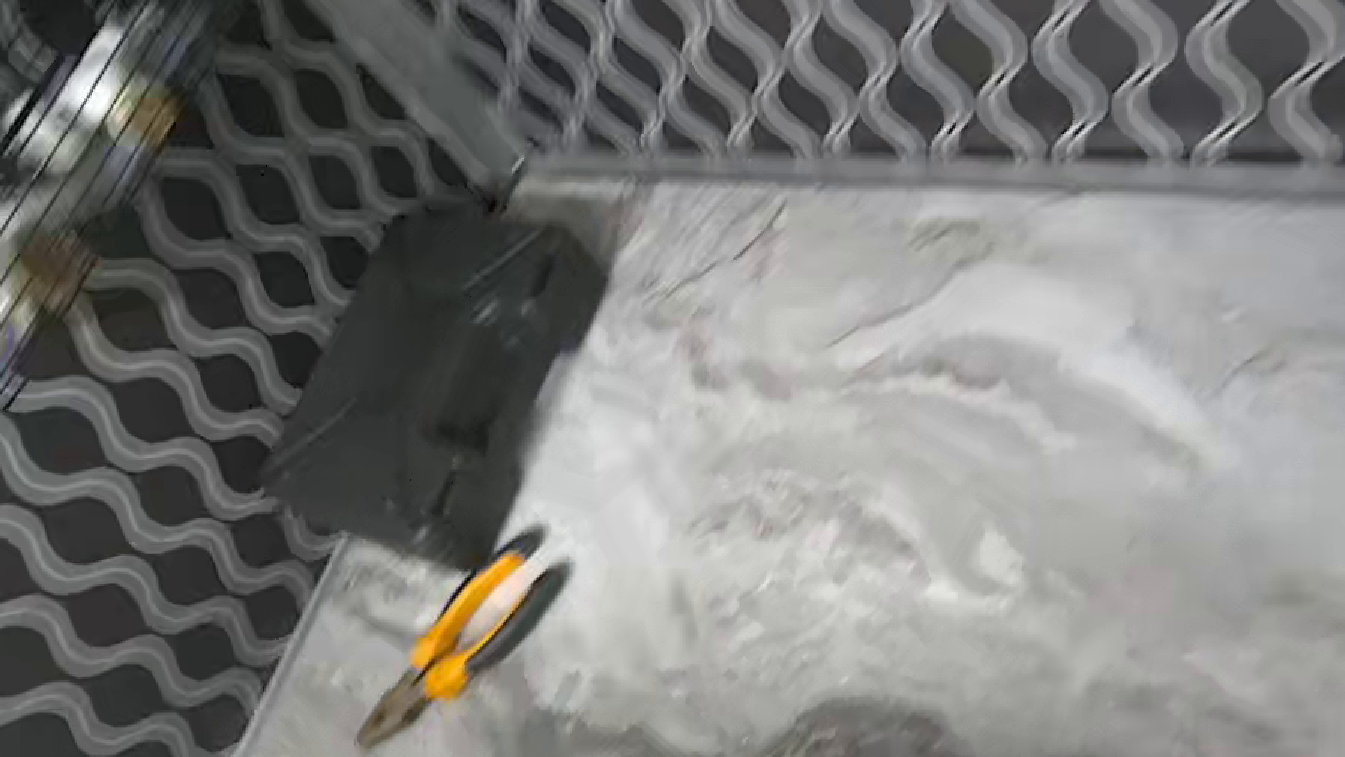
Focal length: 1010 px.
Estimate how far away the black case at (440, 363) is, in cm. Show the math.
Actual size ≈ 22.7 cm
Edge pixels: (367, 537), (501, 220)
Apparent size = √((501 - 367)² + (537 - 220)²) = 344 px
Depth = focal length × actual size / apparent size = 1010 × 22.7 / 344 = 66.6 cm
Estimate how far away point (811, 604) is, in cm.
56.6
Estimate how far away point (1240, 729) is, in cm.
45.0
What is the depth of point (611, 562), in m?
0.64
